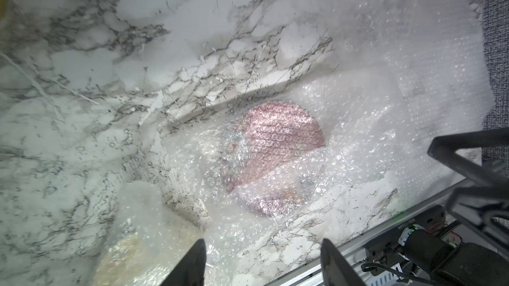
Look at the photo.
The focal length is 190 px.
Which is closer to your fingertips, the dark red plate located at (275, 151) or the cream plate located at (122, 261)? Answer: The dark red plate.
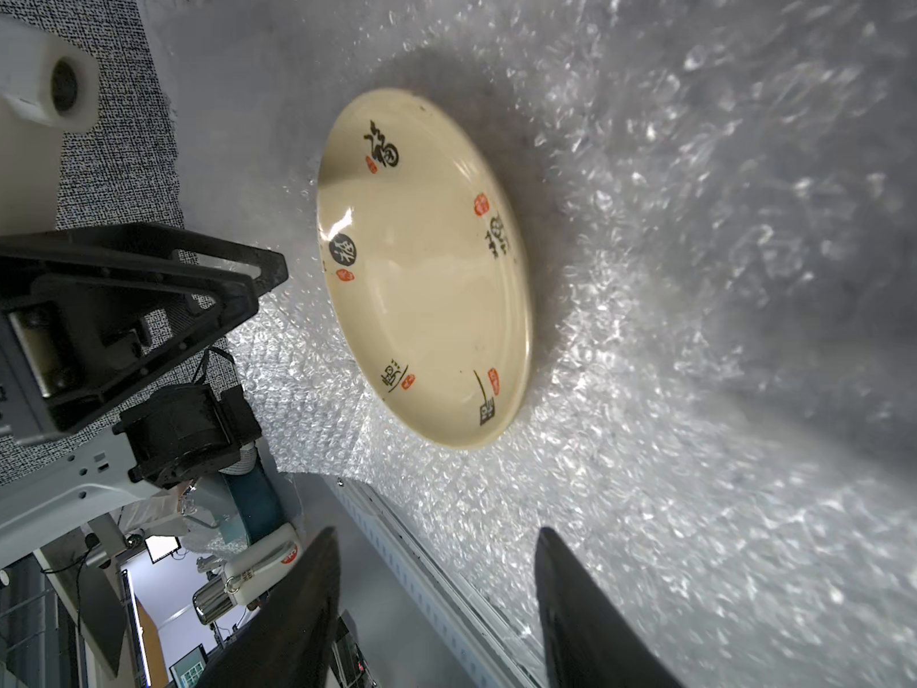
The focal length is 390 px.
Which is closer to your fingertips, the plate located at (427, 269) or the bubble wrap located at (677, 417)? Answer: The bubble wrap.
